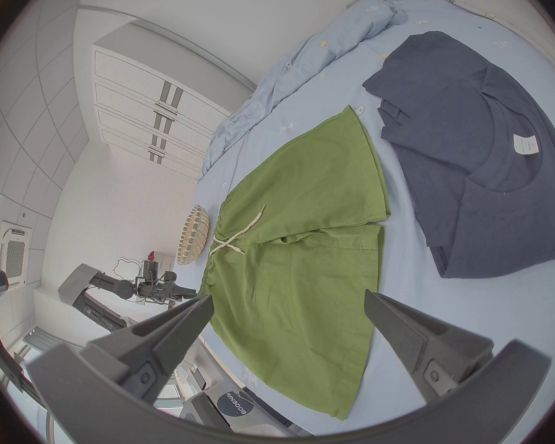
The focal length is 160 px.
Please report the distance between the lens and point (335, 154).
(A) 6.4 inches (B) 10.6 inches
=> B
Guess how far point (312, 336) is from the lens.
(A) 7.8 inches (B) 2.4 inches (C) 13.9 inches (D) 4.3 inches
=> A
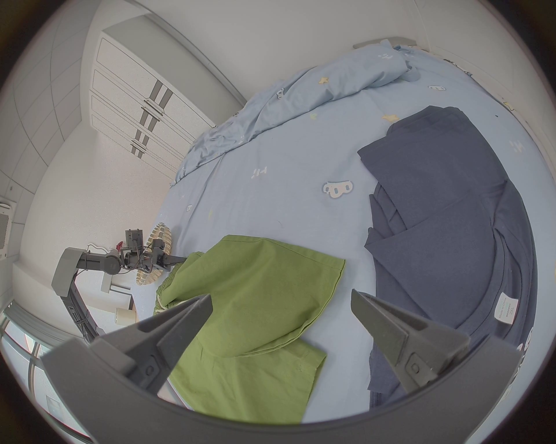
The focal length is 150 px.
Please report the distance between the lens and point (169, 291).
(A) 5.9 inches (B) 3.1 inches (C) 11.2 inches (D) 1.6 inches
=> C
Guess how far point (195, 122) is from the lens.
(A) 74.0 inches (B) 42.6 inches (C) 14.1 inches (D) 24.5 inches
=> B
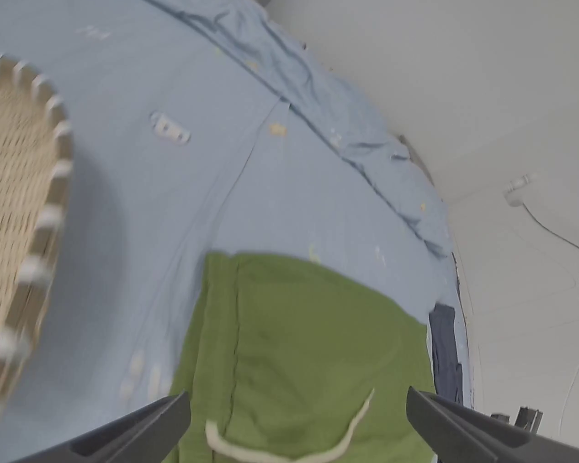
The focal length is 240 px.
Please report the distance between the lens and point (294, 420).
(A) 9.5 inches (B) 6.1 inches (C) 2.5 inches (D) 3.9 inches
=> B
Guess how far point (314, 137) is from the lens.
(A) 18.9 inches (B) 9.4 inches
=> A
